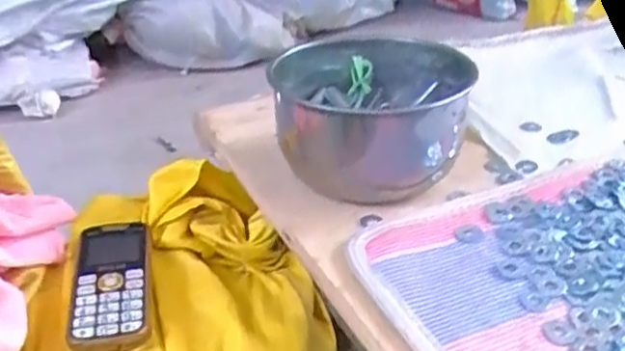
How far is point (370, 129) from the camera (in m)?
0.56
